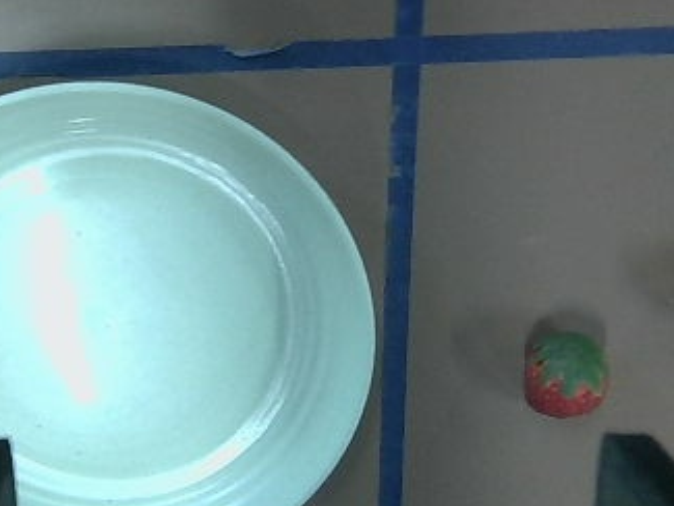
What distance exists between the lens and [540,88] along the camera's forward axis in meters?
0.35

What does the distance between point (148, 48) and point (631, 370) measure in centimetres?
22.8

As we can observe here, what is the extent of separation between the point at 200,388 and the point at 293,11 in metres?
0.15

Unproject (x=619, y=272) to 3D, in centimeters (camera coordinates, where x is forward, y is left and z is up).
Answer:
(38.6, -10.7, -0.7)

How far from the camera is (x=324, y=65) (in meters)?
0.34

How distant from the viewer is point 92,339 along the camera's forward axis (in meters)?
0.36

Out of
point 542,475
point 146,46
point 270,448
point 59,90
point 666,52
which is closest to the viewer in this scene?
point 59,90

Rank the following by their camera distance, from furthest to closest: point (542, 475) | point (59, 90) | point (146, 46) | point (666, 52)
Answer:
1. point (542, 475)
2. point (666, 52)
3. point (146, 46)
4. point (59, 90)

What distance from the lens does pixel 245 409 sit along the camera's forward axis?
378mm

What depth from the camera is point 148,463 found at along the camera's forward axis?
0.38 m

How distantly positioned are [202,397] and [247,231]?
7.1cm

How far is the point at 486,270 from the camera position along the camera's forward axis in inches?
14.87

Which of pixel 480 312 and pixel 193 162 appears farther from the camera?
pixel 480 312

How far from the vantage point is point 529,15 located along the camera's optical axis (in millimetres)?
343

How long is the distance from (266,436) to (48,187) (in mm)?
128

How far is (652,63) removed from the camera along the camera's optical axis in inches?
14.00

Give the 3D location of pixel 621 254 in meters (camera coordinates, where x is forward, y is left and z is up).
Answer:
(0.383, -0.107, 0.000)

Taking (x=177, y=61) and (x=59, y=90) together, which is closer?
(x=59, y=90)

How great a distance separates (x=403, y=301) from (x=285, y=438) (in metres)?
0.07

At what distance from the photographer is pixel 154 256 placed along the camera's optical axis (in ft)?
1.16

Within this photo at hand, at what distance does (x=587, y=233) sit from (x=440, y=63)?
0.09 m

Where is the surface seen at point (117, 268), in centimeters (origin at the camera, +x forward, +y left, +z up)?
(35.2, 8.1, -0.6)

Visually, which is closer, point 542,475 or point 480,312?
point 480,312
